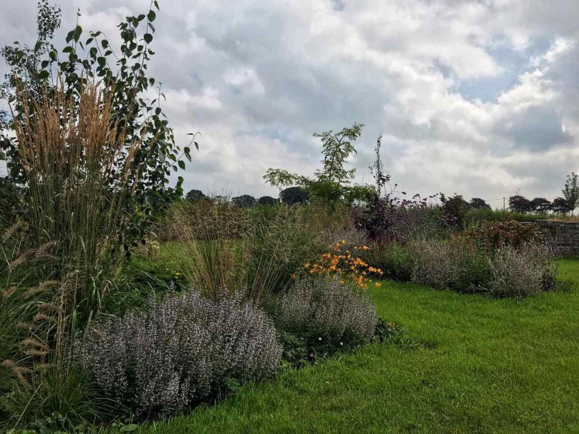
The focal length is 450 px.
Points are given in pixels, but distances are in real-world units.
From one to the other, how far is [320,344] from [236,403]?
55.4 inches

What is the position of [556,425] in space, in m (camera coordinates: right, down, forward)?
(1.76, 1.37, 2.97)

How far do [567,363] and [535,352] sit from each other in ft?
1.04

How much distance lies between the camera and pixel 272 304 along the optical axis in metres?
4.97

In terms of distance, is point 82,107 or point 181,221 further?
point 181,221

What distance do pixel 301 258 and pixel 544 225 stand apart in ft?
35.3

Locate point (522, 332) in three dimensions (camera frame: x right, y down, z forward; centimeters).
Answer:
(260, 129, 502)

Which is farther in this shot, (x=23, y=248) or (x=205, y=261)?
(x=205, y=261)

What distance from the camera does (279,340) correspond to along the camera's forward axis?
162 inches

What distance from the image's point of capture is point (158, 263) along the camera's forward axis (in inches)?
260

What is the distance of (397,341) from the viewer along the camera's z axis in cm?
459

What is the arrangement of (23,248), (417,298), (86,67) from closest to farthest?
1. (23,248)
2. (86,67)
3. (417,298)

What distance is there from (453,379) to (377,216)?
7.31 metres

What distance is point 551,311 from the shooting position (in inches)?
235

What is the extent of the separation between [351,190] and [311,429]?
43.0ft

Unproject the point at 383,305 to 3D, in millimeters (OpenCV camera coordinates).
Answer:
(1283, 1206, 6148)

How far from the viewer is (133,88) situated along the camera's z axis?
4.56m

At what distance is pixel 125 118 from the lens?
419 cm

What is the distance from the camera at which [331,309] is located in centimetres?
438

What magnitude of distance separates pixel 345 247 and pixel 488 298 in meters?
3.26

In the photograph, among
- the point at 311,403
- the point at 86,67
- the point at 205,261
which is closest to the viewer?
the point at 311,403

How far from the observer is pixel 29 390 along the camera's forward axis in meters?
2.70

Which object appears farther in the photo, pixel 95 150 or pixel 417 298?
pixel 417 298
